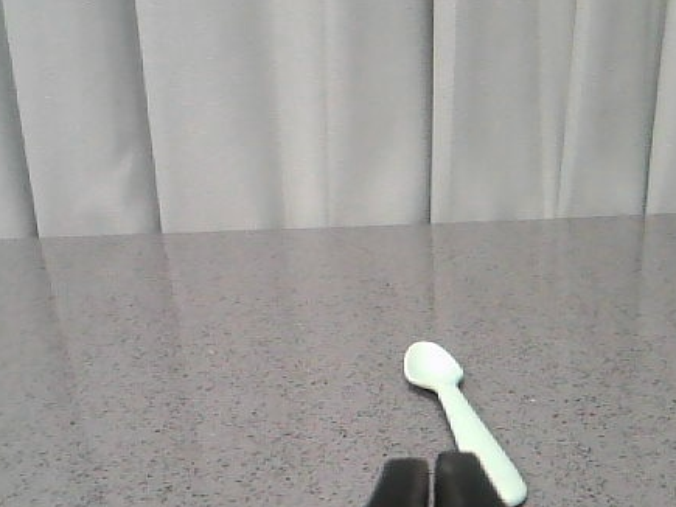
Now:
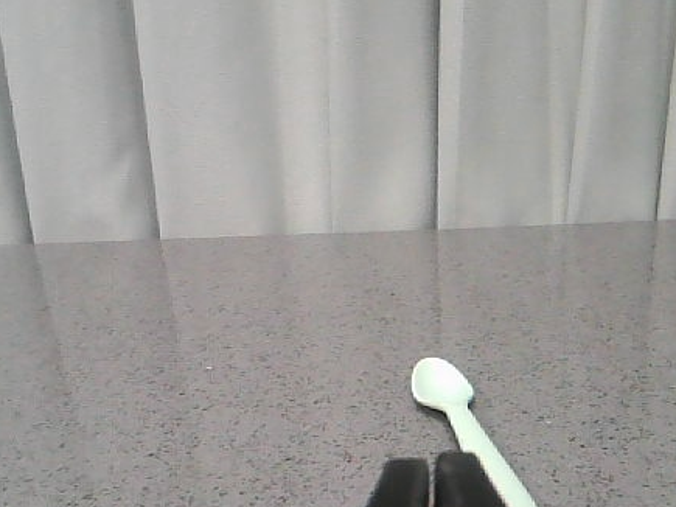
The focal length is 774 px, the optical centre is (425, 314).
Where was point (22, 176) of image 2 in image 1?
[28, 171]
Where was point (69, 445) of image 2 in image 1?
[79, 422]
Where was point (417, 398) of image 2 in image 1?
[409, 379]
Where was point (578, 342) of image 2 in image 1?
[564, 328]
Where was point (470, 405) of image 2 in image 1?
[459, 385]
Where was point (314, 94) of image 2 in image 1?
[312, 91]
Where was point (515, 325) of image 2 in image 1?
[504, 313]
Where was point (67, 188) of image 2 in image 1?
[71, 184]
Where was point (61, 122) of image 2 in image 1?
[66, 118]
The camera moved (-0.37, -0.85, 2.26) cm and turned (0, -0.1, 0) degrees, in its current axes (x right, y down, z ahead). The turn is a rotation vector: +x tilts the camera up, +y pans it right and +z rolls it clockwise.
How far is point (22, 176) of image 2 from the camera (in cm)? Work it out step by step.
Match in image 1: (28, 171)
Lens distortion: small
Corrected for the turn = (28, 171) rotated by (0, 0.1, 0) degrees = (30, 171)
Parallax in x = 30 − 22 = 8 px, too small to triangulate
Depth ≈ 74.2 cm
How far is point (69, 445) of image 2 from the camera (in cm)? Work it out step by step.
Match in image 1: (79, 422)
Lens distortion: small
Corrected for the turn = (79, 422) rotated by (0, 0.1, 0) degrees = (81, 422)
Parallax in y = 422 − 445 = -23 px
Pixels from centre = 422 − 314 = 108 px
Depth = (focal length × move down − pixels from centre × move ahead) ÷ parallax = (774 × (-0.85) − 108 × 2.26) ÷ (-23) = (-657.9 − 244.08) ÷ (-23) = -901.98 ÷ (-23) = 39.2 cm
